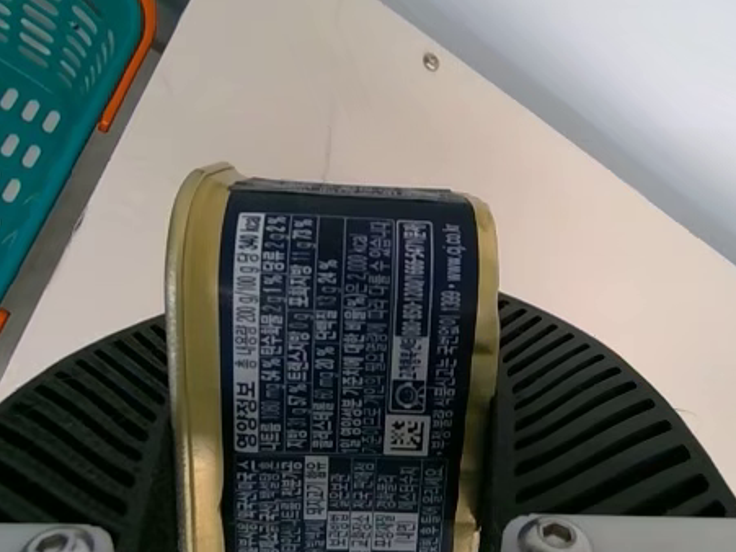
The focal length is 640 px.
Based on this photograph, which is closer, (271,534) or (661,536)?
(661,536)

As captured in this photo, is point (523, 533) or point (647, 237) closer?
point (523, 533)

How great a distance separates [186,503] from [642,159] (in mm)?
634

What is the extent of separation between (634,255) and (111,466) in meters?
0.581

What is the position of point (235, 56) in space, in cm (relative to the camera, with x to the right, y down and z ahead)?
(-8.8, -14.7, 43.4)

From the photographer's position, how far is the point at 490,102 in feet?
1.762

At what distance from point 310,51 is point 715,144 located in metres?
0.386

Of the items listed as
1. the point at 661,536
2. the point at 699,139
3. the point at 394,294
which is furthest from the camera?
the point at 699,139

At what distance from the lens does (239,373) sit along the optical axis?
0.095m

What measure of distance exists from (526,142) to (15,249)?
0.396 m

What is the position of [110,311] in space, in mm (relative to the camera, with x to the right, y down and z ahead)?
(-148, 20, 370)

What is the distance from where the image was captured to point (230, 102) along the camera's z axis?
426 millimetres

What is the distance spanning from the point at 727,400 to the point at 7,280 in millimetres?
633

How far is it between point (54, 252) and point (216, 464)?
1.112 feet

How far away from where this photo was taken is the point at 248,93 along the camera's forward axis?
434 millimetres

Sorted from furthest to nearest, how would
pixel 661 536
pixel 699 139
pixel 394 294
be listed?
pixel 699 139, pixel 394 294, pixel 661 536

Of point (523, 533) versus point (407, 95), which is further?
point (407, 95)

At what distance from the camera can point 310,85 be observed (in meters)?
0.457

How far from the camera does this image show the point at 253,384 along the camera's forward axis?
0.095m

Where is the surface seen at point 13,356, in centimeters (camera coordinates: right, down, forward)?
(-19.0, 4.3, 34.3)

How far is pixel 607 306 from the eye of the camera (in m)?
0.562

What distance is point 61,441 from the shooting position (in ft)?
0.296

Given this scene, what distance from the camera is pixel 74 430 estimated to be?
0.299ft
